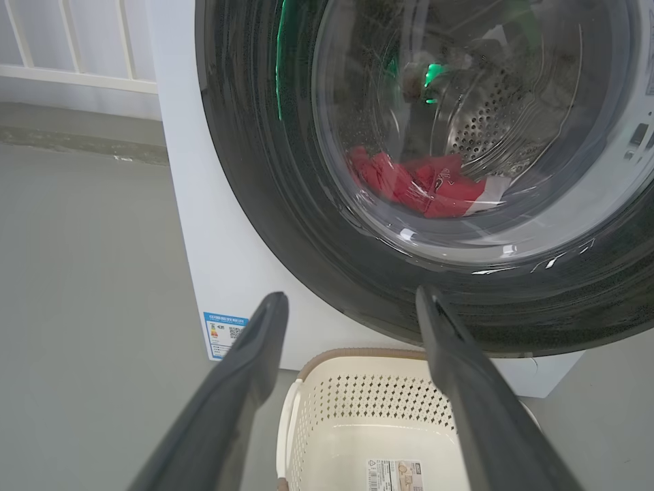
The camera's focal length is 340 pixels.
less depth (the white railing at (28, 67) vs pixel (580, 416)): Pixel (580, 416).
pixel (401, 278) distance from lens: 35.4 cm.
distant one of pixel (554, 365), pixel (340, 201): Pixel (554, 365).
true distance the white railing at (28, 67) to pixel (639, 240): 139.6 cm.
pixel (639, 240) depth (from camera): 28.0 cm.
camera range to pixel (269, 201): 32.6 cm.
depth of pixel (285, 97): 28.6 cm.
